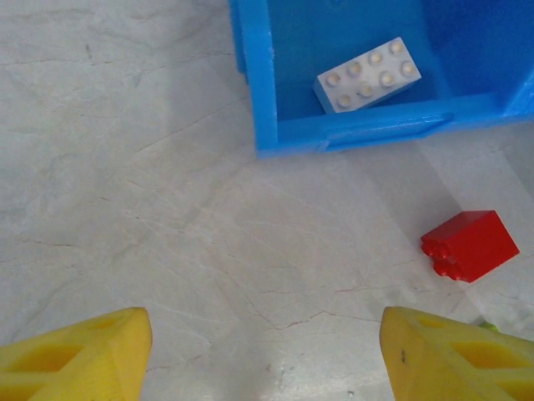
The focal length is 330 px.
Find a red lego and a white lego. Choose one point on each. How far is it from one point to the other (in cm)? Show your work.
Red lego: pixel (471, 244), depth ≈ 20.5 cm
White lego: pixel (364, 81), depth ≈ 21.6 cm
Gap across the image ≈ 12.5 cm
Depth gap = 21.6 - 20.5 = 1.1 cm
Straight-line distance = sqrt(gap across the image^2 + depth gap^2) = sqrt(12.5^2 + 1.1^2) = 12.5 cm
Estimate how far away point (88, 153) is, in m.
0.233
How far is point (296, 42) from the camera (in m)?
0.237
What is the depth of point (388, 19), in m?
0.240
